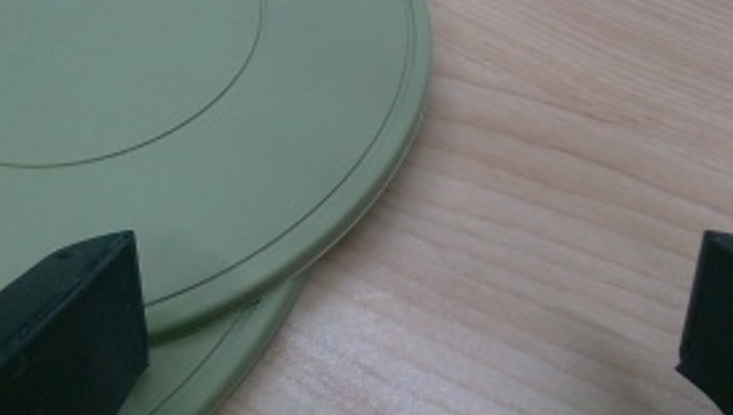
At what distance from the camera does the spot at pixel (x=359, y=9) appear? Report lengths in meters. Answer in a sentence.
The spot at pixel (x=359, y=9) appears at a camera distance of 0.137 m.
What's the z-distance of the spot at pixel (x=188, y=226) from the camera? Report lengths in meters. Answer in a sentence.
The spot at pixel (x=188, y=226) has a depth from the camera of 0.111 m.
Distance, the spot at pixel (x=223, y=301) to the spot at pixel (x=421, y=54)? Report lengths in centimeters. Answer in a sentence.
A straight line from the spot at pixel (x=223, y=301) to the spot at pixel (x=421, y=54) would be 6.8 cm long.
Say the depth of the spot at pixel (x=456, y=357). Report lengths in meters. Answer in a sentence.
In this image, the depth of the spot at pixel (x=456, y=357) is roughly 0.111 m.
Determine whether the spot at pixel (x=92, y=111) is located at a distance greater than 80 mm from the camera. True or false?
true
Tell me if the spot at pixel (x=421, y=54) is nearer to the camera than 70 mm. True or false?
false
